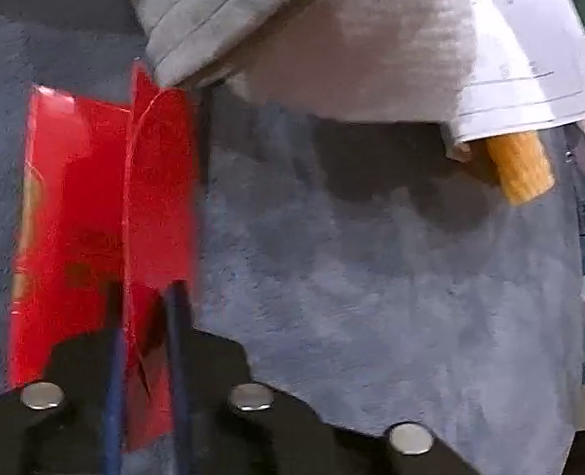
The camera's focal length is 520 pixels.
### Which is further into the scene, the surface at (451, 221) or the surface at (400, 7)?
surface at (451, 221)

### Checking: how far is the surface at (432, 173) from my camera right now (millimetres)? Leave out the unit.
214

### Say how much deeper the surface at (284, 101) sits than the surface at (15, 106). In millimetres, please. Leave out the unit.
28

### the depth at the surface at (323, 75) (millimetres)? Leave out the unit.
147

